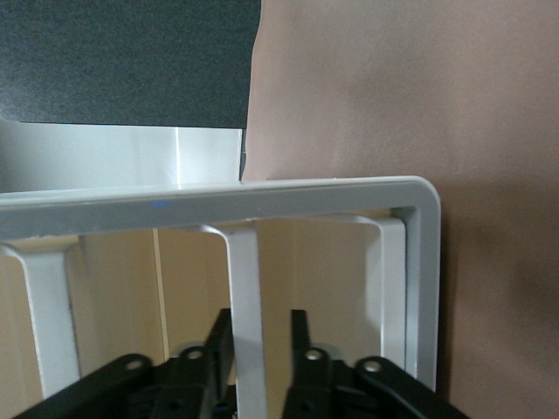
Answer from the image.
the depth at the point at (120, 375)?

Approx. 10.4 cm

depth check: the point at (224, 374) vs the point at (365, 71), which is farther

The point at (365, 71)

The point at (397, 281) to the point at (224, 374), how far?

Approx. 8.4 cm

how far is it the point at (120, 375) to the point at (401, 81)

Approx. 18.5 cm

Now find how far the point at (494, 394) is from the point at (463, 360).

Approx. 1.7 cm

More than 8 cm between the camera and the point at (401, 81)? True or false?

True

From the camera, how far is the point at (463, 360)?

Approx. 14.8 cm

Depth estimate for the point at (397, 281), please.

Approx. 15.3 cm

